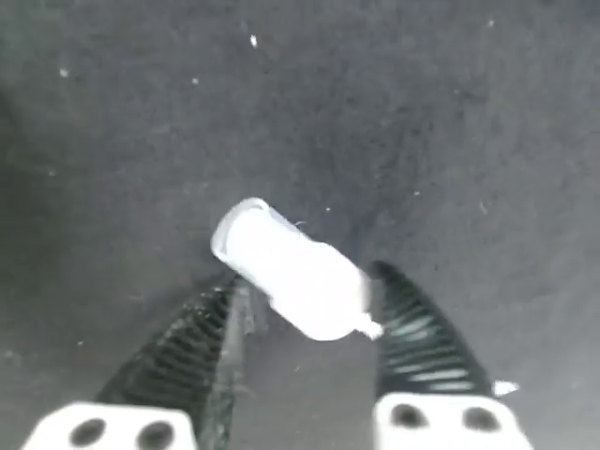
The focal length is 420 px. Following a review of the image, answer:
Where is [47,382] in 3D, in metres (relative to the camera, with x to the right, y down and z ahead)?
(-0.074, 0.049, 0.128)

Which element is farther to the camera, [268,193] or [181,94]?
[268,193]

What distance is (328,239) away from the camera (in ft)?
0.404

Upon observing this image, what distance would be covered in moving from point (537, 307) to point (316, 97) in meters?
0.147

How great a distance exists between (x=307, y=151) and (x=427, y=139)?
3.3 cm

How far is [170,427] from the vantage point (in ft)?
0.244

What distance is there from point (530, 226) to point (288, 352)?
0.095 meters

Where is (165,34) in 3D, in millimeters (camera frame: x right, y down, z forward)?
(-24, -34, 78)

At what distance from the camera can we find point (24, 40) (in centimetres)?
7.3

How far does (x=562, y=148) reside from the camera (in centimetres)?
12.6

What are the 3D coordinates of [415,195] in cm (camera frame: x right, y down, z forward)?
(3.5, -0.7, 12.1)

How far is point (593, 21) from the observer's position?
10.1 cm

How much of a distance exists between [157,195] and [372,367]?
0.120 m

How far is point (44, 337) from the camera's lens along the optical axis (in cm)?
11.7

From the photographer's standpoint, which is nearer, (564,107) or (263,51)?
(263,51)

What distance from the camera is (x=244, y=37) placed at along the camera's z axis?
82 mm

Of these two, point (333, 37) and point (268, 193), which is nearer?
point (333, 37)

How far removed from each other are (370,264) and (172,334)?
0.065 metres

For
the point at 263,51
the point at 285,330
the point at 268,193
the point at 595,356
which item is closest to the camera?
the point at 263,51

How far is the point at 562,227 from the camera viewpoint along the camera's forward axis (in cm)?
15.2

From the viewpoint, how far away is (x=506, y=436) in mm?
72

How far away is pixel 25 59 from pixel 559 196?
150 millimetres

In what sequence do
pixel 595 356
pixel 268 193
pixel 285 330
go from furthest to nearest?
pixel 595 356 > pixel 285 330 > pixel 268 193
